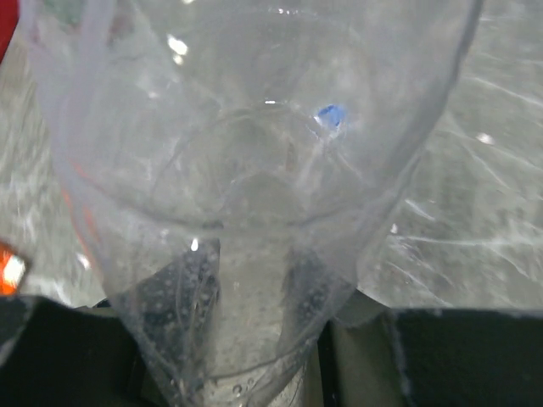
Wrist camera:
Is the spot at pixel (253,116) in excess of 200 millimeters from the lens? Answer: yes
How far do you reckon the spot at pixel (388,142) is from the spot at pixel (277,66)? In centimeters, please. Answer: approximately 13.2 centimeters
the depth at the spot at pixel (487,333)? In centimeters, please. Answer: approximately 3.6 centimeters
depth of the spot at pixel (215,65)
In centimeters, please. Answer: approximately 33.3 centimeters
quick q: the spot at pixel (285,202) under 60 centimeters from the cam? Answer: yes
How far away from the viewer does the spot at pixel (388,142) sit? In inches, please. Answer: approximately 11.5 inches
